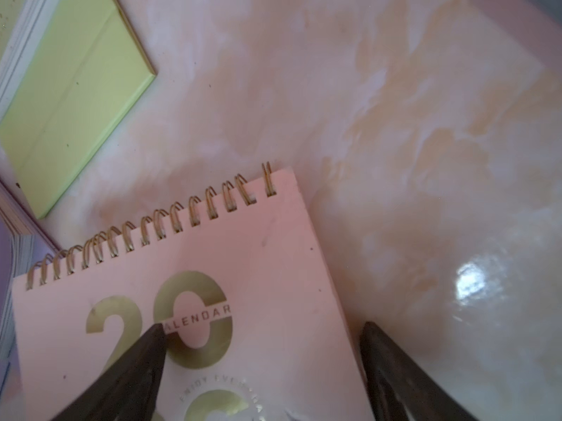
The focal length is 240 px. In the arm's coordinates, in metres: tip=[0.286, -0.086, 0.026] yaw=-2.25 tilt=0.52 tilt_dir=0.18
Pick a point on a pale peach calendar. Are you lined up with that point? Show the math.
Pale peach calendar: pixel (218, 269)
Going straight down, the gripper lands at: (261, 338)
Error right in the picture: about -0.017 m
Error up in the picture: about 0.026 m
Picture right, in the arm's axes = (cos(yaw), sin(yaw)) = (cos(-2.25), sin(-2.25)) = (-0.628, -0.778)
Picture up, in the arm's axes = (-sin(yaw), cos(yaw)) = (0.778, -0.628)
Move = error right * picture right + error up * picture up = -0.017 * (-0.628, -0.778) + 0.026 * (0.778, -0.628) = (0.031, -0.003) m
Goal = tip + move = (0.286, -0.086) + (0.031, -0.003) = (0.317, -0.089) m
Distance to move = sqrt(0.031^2 + (-0.003)^2) = 0.031 m
Lined up (within 0.02 m)? 0.031 >= 0.02, so no
